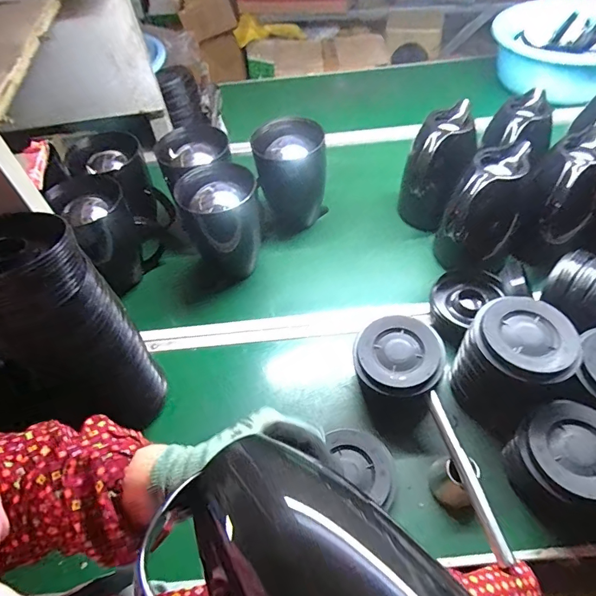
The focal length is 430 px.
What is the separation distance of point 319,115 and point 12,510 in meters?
1.156

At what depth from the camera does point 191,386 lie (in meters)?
0.695

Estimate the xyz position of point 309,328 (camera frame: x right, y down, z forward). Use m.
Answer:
(0.018, 0.050, 0.703)

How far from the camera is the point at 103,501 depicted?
1.083 feet

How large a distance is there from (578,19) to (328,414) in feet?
3.581

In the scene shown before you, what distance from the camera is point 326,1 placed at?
181.8 centimetres

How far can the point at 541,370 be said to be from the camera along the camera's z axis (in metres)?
0.491

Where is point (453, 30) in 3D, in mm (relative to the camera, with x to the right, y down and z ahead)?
(694, -1197, 1901)

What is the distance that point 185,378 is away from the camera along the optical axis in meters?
0.693

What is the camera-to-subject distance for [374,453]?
21.83 inches

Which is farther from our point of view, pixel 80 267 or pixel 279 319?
pixel 279 319

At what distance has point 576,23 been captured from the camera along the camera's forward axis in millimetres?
999

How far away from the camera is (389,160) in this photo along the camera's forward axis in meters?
0.918

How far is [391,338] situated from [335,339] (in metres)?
0.136

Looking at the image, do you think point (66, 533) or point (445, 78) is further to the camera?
point (445, 78)

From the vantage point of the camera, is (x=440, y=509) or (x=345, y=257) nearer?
(x=440, y=509)

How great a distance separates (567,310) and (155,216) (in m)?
0.658

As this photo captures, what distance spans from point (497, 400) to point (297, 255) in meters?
0.407

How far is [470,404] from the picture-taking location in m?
0.653

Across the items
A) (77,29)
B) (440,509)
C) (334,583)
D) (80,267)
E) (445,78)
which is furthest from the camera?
(445,78)

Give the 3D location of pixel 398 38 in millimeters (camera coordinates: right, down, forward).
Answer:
(423, -1094, 1791)

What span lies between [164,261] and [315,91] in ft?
2.233

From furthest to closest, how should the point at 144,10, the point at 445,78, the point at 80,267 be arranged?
the point at 144,10 > the point at 445,78 > the point at 80,267
